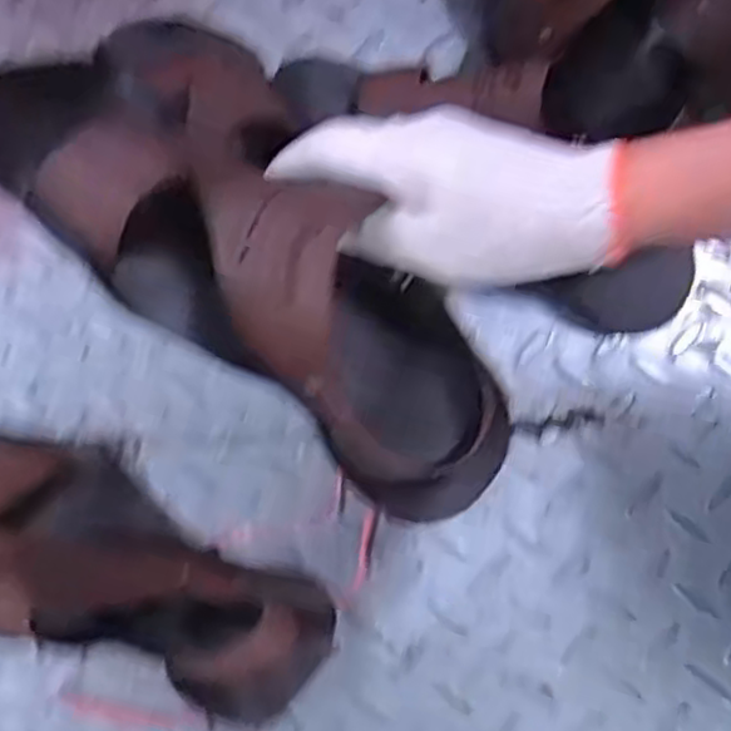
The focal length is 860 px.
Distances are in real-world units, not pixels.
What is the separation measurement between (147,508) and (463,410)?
0.199m

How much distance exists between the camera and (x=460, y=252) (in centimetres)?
34.6

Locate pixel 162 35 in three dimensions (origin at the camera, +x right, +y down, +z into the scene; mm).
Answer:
(-124, -205, 554)

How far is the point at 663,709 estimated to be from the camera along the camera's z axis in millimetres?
449

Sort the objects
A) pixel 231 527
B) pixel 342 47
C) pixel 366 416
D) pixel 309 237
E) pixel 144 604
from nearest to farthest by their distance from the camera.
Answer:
pixel 309 237 < pixel 366 416 < pixel 144 604 < pixel 231 527 < pixel 342 47

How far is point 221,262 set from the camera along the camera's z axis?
33.7 cm

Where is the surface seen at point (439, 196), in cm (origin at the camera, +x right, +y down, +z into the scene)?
(3.1, -6.8, 34.7)

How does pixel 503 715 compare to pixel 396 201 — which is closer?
pixel 396 201

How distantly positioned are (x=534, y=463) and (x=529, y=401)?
0.037 m

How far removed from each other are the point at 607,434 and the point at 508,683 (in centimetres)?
15.2

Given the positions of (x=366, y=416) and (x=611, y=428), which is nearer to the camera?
(x=366, y=416)

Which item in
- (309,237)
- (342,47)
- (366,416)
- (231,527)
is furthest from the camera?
(342,47)

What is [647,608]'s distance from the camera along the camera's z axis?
461mm

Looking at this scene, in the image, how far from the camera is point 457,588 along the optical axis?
1.539 feet

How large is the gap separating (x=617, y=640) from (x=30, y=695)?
1.036ft

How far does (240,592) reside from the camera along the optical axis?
457 millimetres

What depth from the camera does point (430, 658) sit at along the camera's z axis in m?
0.458

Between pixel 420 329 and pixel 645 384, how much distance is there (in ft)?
0.579

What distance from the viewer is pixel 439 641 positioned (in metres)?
0.460

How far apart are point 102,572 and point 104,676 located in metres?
0.075

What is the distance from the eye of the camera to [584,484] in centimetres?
48.3

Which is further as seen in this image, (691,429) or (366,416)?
(691,429)

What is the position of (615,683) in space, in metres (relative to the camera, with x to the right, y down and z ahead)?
(0.137, 0.174, 0.452)
